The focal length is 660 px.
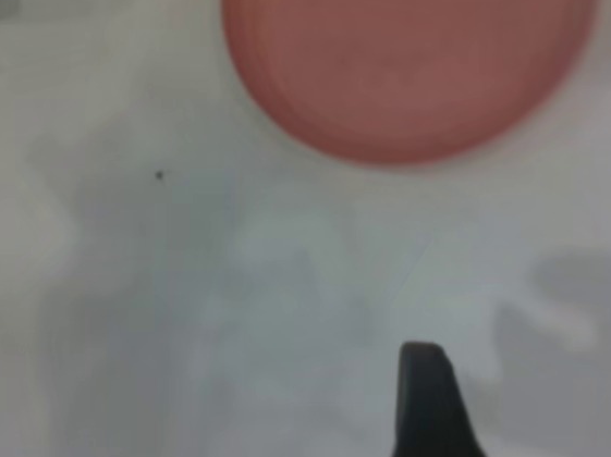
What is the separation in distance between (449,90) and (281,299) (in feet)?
0.476

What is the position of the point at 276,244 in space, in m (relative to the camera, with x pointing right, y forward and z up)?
(-0.017, 0.374, -0.009)

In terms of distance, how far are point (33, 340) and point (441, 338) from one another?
251 millimetres

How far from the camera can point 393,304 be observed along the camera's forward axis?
0.352 meters

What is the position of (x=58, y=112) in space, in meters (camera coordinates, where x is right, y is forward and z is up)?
(-0.160, 0.427, 0.075)

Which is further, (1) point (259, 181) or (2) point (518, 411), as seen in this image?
(1) point (259, 181)

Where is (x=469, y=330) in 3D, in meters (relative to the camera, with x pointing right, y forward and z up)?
(0.083, 0.340, -0.052)

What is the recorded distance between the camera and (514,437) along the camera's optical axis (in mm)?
327

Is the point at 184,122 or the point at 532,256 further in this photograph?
the point at 184,122

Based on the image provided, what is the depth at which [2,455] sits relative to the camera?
41.1cm

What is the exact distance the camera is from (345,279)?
361 mm

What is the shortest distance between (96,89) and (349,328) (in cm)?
22.1

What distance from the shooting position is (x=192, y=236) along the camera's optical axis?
0.390 m

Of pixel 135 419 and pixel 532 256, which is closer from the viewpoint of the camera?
pixel 532 256

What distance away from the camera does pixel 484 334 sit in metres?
0.337

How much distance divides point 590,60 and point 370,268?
153 mm

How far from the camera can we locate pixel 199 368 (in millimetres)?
379

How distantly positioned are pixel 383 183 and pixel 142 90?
0.540ft

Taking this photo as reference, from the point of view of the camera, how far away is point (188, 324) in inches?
15.12

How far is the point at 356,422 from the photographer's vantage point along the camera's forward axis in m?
0.350

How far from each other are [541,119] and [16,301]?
330 millimetres
